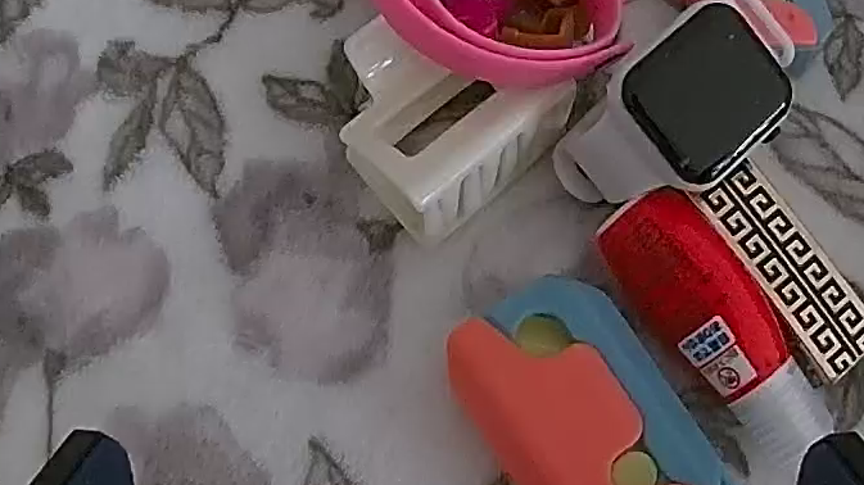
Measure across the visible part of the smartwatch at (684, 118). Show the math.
Actual size ≈ 3.3 cm
Endpoints: (631, 57), (730, 171)
Size in the image = √((730 - 631)² + (171 - 57)²) = 151 px
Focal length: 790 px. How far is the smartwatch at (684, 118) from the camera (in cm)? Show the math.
Depth = focal length × actual size / size in the image = 790 × 3.3 / 151 = 17.3 cm
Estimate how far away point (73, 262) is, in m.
0.204
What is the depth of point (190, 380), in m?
0.190
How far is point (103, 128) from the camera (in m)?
0.218
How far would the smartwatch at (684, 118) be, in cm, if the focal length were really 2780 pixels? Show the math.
Depth = focal length × actual size / size in the image = 2780 × 3.3 / 151 = 60.8 cm
